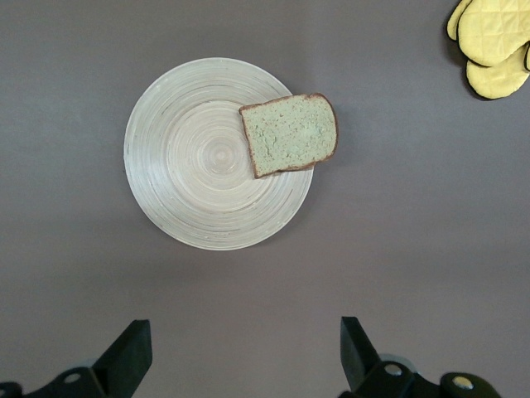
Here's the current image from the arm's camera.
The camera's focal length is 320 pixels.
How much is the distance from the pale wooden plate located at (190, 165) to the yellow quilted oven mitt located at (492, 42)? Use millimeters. 510 millimeters
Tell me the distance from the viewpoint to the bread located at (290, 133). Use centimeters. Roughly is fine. 49 centimeters
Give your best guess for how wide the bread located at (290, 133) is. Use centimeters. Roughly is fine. 14 centimeters
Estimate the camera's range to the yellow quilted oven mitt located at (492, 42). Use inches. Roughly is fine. 19 inches
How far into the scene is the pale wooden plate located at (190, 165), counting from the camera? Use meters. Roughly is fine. 0.53 meters
